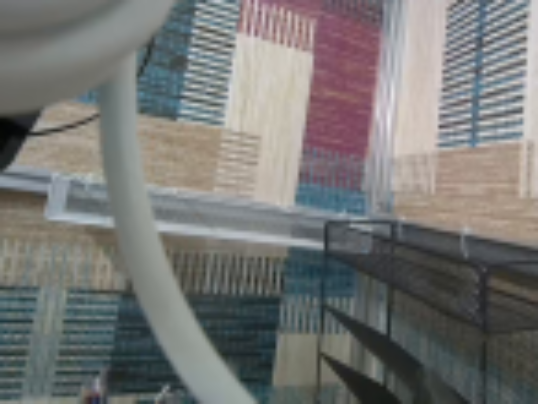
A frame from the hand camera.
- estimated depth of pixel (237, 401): 86 mm.
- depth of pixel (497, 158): 445 mm.
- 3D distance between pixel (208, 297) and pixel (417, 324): 337 mm.
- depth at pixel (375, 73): 713 mm.
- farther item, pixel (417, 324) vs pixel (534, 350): Pixel (417, 324).
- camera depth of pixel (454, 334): 508 mm.
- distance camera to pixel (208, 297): 662 mm.
